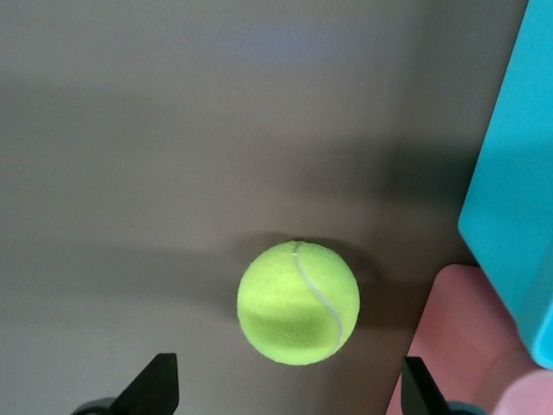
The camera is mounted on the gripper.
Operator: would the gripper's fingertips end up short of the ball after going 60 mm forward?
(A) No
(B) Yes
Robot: (A) No
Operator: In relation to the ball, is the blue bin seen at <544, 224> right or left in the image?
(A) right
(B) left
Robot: (A) right
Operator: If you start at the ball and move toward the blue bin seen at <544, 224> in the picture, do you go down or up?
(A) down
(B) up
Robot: (B) up
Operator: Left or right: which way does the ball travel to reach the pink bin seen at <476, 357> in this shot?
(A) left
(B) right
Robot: (B) right
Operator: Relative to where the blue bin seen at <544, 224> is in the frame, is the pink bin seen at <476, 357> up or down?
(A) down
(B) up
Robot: (A) down
